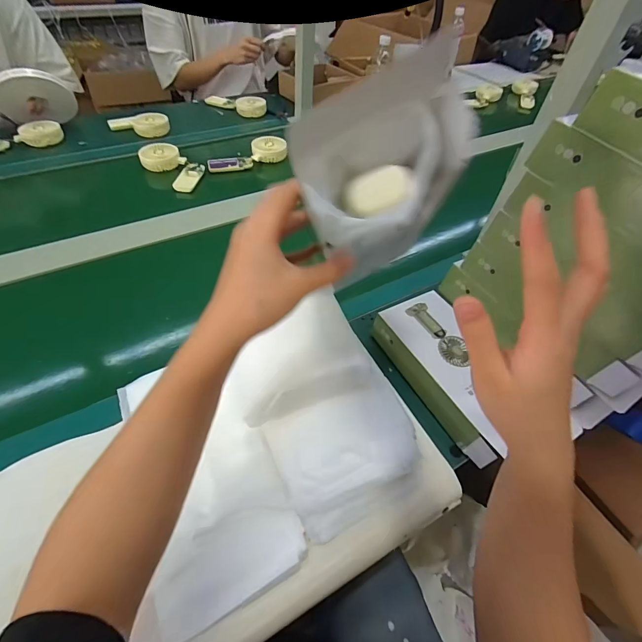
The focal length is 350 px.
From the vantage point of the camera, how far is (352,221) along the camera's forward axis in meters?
0.228

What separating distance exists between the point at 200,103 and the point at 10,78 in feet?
1.547

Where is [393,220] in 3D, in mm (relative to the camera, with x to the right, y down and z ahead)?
(48, -66, 229)

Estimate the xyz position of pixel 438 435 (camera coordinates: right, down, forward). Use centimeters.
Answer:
(15.0, 14.6, 44.4)

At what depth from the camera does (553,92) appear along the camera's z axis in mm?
469

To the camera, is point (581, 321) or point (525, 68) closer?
point (581, 321)

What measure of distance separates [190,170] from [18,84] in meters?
0.451

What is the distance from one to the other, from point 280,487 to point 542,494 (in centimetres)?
23.4

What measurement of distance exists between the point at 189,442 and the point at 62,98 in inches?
42.15

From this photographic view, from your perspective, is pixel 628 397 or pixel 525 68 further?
pixel 525 68

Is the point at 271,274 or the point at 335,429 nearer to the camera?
the point at 271,274

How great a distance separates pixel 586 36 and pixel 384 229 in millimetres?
444

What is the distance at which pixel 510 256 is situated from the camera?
1.369ft

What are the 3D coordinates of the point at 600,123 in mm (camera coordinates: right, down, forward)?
(246, -174, 307)

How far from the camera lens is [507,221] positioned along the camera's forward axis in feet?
1.337

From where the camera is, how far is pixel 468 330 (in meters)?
0.212

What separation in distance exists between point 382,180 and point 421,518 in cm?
36.0

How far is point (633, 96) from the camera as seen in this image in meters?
0.283

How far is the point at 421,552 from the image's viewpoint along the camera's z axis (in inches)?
30.87

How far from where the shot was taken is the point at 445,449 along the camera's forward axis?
1.423 feet

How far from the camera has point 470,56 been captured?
1540mm

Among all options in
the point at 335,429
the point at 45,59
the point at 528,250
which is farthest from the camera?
the point at 45,59

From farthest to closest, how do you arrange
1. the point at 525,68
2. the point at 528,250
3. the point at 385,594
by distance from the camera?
the point at 525,68
the point at 385,594
the point at 528,250
